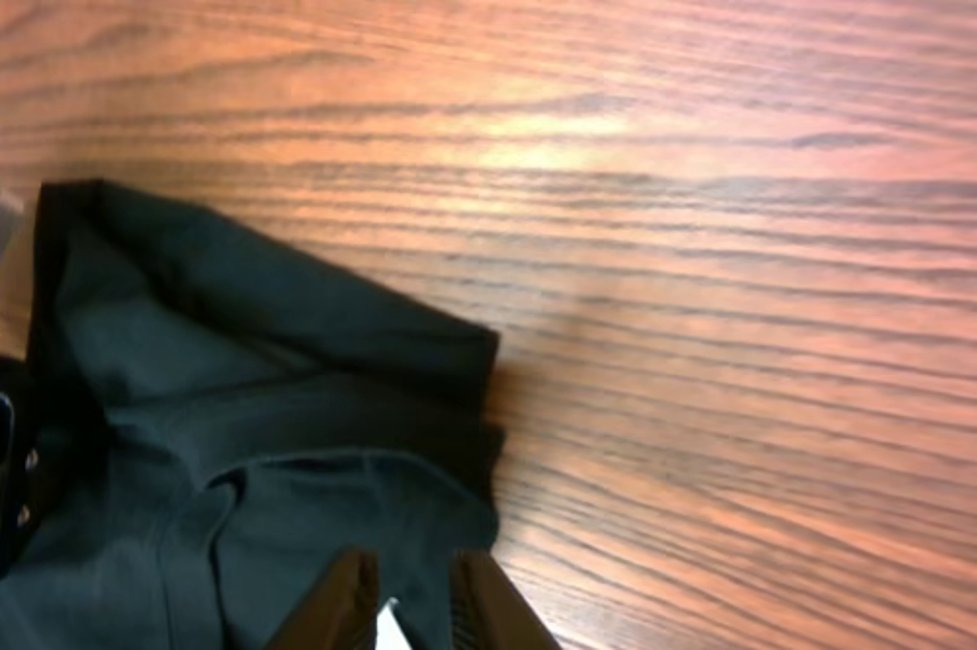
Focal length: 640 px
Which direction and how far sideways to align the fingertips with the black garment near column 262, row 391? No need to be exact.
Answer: left: 2 in
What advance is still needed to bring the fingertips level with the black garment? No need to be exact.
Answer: about 5 in
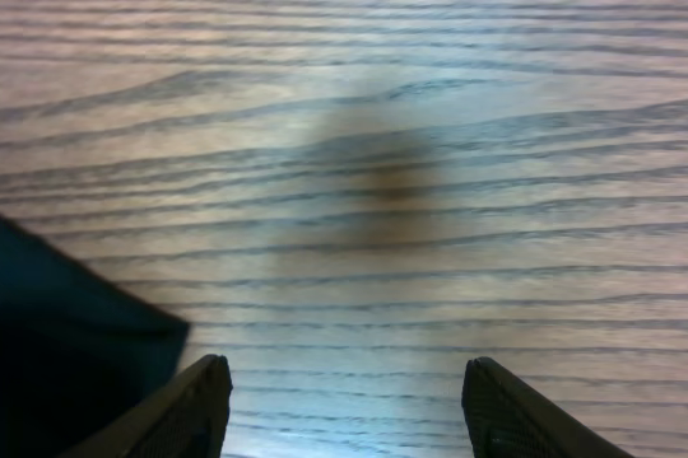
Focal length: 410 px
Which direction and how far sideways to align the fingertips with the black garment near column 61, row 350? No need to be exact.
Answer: left: 4 in
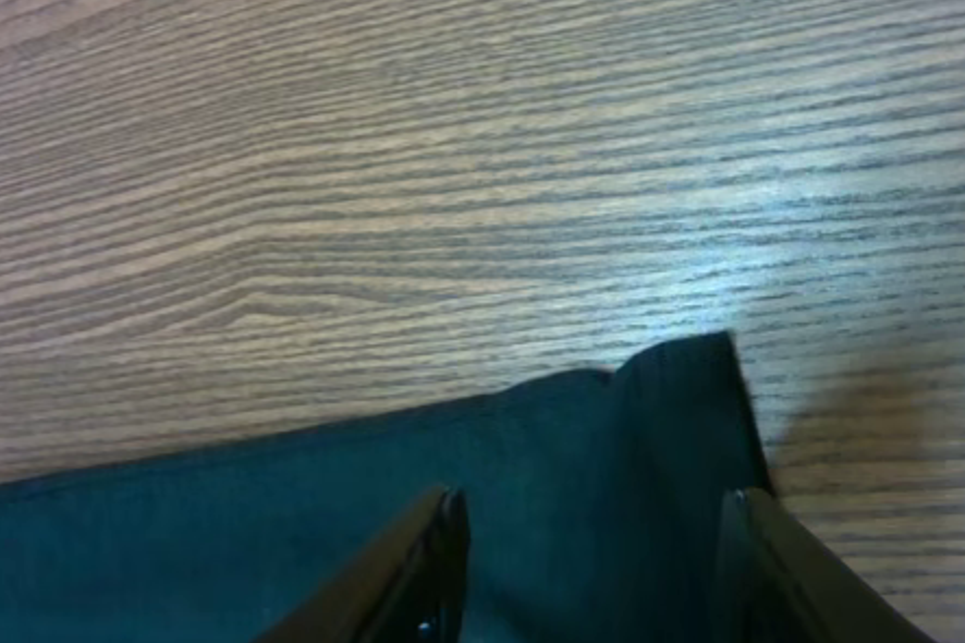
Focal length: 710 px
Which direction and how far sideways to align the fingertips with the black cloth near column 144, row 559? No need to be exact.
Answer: left: 5 in
